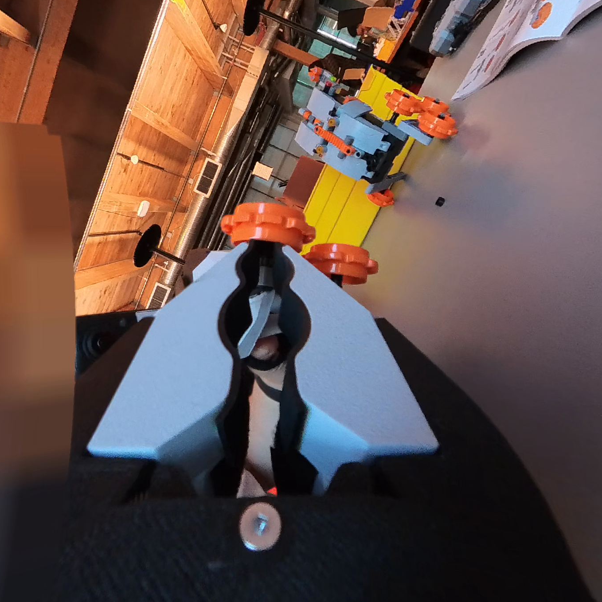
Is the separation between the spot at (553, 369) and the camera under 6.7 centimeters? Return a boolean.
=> false
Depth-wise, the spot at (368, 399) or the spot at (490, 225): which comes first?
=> the spot at (368, 399)
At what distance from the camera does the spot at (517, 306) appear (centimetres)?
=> around 16.6 centimeters
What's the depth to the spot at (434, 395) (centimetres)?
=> around 7.8 centimeters
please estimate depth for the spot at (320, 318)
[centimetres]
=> around 9.6 centimeters
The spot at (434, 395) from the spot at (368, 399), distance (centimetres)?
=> around 1.4 centimeters
